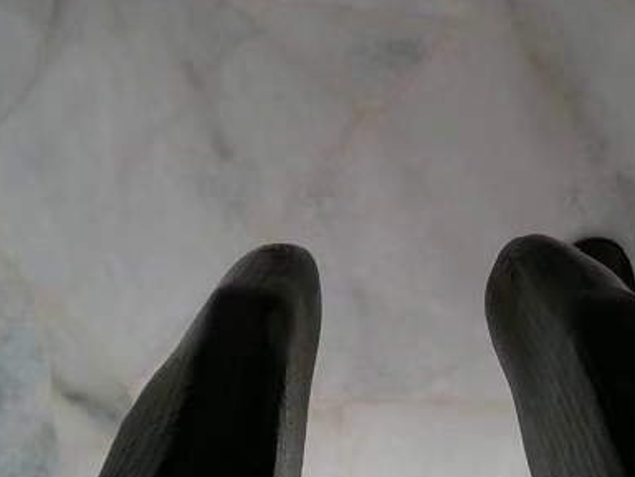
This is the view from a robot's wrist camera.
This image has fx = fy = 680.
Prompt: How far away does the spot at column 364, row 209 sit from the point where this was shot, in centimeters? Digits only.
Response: 69.3

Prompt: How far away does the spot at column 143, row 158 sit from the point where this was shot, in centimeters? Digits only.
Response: 76.1

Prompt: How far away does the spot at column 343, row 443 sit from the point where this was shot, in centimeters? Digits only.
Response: 70.3

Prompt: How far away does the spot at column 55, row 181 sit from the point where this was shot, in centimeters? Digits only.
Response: 79.2

